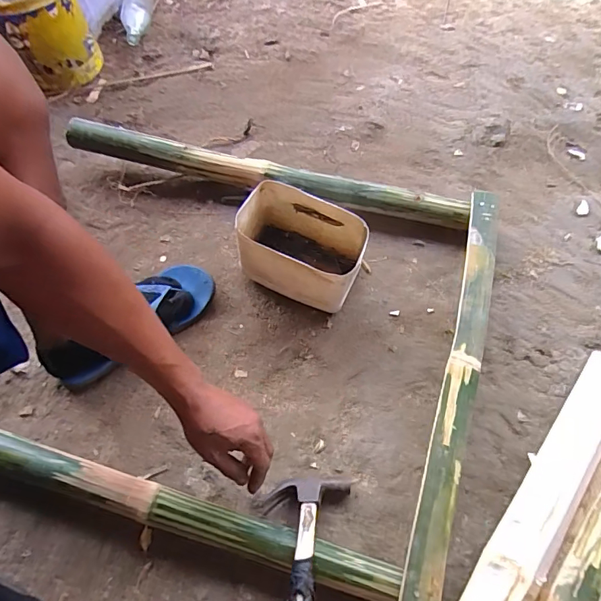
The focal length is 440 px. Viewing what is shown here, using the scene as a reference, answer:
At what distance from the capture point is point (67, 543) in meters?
0.586

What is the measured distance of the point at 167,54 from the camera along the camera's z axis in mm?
1018

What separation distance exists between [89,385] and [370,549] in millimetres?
463

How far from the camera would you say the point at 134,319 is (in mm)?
407

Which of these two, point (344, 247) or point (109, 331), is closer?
point (109, 331)

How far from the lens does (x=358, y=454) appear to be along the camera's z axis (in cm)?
60.8

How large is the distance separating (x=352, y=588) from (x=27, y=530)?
43.2cm

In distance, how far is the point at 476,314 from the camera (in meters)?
0.619

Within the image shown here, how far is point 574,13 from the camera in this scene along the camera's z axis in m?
1.056

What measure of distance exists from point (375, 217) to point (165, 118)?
497 mm

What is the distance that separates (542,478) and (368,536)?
0.232 m

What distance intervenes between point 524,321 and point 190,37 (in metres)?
0.954

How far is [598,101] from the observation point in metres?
0.908

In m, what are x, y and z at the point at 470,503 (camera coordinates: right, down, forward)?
(0.221, 0.264, 0.578)

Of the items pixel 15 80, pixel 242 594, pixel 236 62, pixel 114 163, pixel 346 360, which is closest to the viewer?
pixel 15 80

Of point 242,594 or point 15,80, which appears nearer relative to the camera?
point 15,80

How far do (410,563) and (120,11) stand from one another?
1261 millimetres

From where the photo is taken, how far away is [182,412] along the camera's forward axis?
0.470 metres

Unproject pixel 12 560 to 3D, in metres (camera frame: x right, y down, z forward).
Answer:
(-0.375, 0.338, 0.579)

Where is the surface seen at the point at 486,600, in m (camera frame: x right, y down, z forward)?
(0.208, 0.335, 0.497)

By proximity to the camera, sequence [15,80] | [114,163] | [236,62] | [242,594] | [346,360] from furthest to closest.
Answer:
[236,62] → [114,163] → [346,360] → [242,594] → [15,80]

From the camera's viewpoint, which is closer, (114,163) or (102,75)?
(114,163)

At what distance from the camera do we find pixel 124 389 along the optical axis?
671 mm
